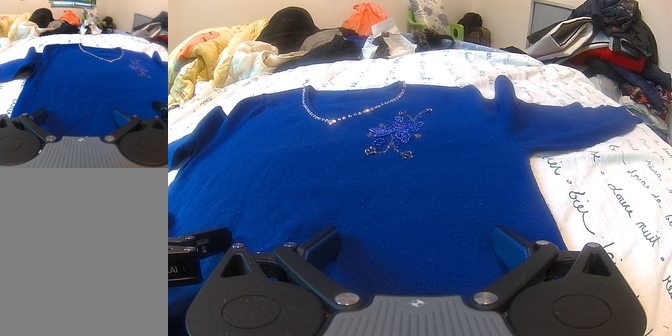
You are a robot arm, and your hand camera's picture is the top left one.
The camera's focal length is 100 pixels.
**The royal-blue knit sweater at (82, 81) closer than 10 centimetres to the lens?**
No.

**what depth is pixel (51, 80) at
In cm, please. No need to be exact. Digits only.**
20

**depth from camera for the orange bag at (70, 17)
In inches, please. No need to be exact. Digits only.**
49

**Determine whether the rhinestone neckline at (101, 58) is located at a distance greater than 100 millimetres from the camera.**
Yes.

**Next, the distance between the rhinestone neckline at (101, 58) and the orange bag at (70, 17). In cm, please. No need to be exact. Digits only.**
133

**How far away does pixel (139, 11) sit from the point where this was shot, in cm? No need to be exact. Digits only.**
161

